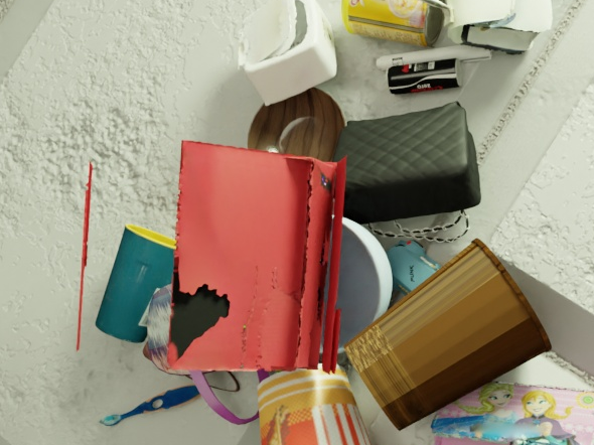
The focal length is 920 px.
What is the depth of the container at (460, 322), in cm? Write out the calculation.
Edge pixels: (369, 390), (520, 290)
Actual span ≈ 17.8 cm
Span in pixels = sqrt((520 - 369)^2 + (390 - 290)^2) = 181 px
Distance = focal length * actual span / span in pixels = 920 * 17.8 / 181 = 90.5 cm
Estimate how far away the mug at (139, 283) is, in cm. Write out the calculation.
Edge pixels: (155, 232), (120, 339)
Actual span ≈ 12.9 cm
Span in pixels = sqrt((155 - 120)^2 + (339 - 232)^2) = 113 px
Distance = focal length * actual span / span in pixels = 920 * 12.9 / 113 = 105.0 cm
